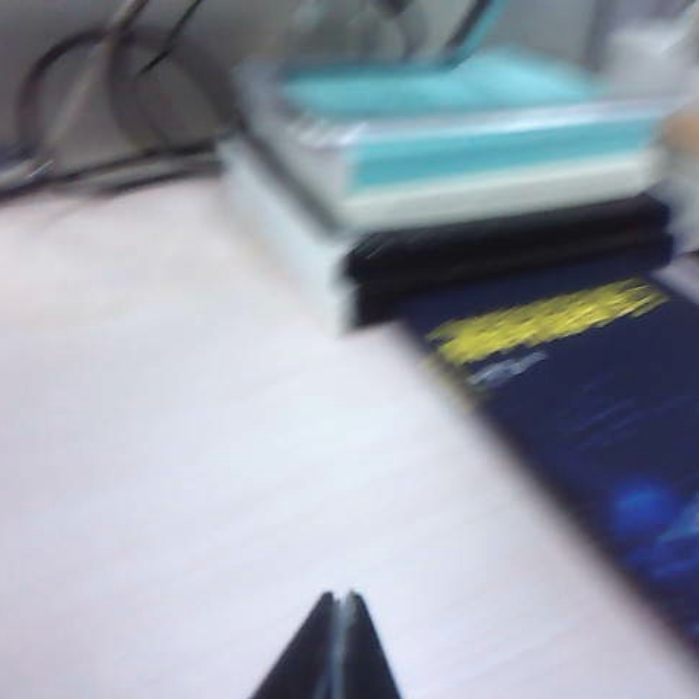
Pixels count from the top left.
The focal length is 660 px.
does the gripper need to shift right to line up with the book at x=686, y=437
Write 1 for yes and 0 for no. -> 1
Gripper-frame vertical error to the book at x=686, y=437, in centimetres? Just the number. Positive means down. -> 10.8
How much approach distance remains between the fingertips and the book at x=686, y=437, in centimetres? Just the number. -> 19.1
